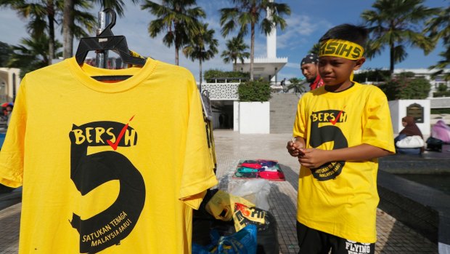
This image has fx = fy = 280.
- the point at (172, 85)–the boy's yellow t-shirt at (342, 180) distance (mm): 703
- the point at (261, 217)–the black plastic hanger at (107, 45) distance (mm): 1103
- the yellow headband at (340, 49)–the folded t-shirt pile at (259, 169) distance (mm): 2749
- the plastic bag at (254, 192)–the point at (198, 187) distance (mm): 1102
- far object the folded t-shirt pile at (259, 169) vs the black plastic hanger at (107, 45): folded t-shirt pile
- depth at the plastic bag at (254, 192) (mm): 1925
